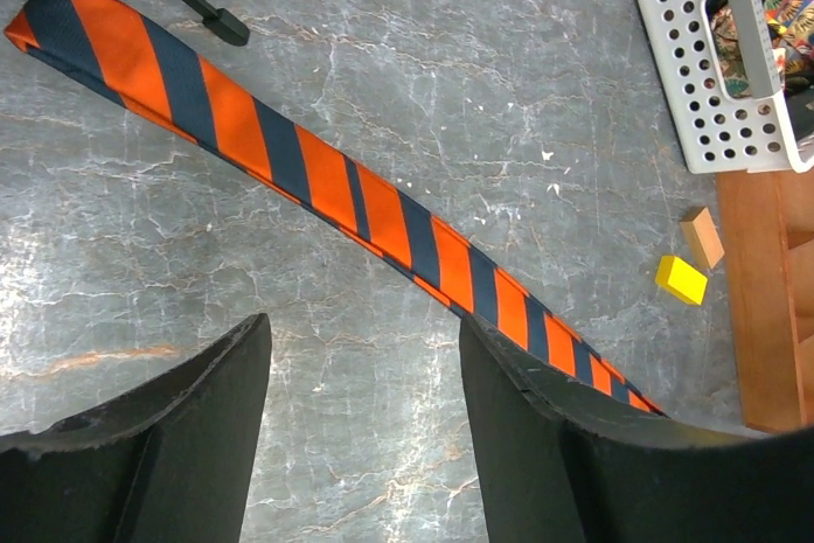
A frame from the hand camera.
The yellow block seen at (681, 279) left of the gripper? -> No.
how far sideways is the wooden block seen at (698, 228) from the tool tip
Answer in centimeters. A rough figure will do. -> 28 cm to the right.
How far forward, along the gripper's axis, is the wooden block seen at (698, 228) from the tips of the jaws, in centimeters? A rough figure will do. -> 21 cm.
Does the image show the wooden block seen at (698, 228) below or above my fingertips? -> Above.
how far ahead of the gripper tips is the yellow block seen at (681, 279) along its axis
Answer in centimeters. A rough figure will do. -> 17 cm.
